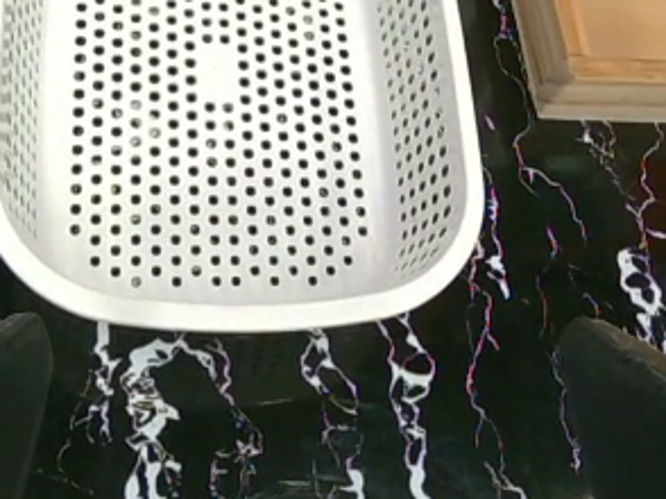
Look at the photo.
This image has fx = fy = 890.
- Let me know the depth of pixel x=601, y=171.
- 0.569 m
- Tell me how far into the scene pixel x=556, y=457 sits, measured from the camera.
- 0.493 m
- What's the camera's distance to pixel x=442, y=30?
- 0.476 m
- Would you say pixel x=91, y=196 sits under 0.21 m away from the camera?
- no
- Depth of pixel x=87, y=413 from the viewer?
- 0.446 m
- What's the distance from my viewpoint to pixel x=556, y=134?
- 0.571 m
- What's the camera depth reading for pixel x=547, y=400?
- 0.504 m
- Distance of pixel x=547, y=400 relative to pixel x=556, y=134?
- 0.174 m
